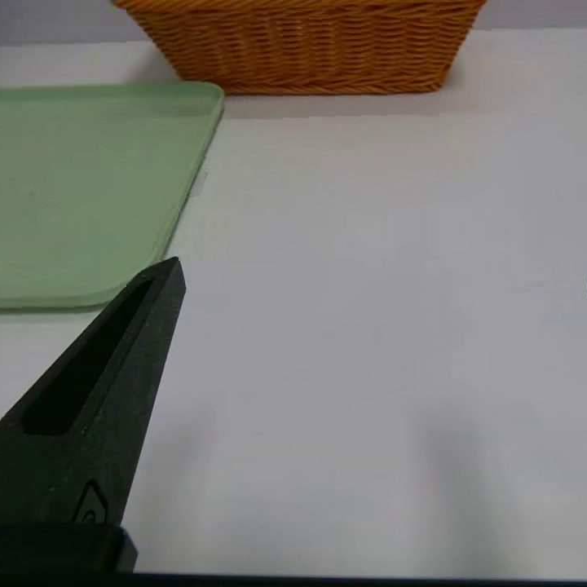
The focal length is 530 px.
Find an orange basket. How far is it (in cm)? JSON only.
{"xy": [253, 46], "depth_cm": 41.0}
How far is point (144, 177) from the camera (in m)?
0.357
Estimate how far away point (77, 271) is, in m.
0.288
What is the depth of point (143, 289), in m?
0.105
